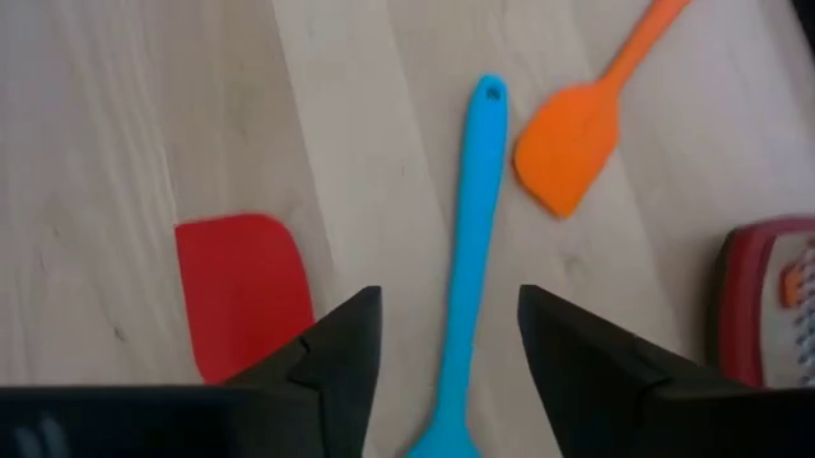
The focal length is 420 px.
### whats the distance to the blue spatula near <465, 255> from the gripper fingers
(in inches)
2.1

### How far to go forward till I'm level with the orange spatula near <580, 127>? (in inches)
3.8

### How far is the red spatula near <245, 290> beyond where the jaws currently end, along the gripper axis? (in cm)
2.7

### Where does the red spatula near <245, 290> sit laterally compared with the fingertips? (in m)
left by 0.065

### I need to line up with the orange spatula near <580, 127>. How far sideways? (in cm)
right by 6.6

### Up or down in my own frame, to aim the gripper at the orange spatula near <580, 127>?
up

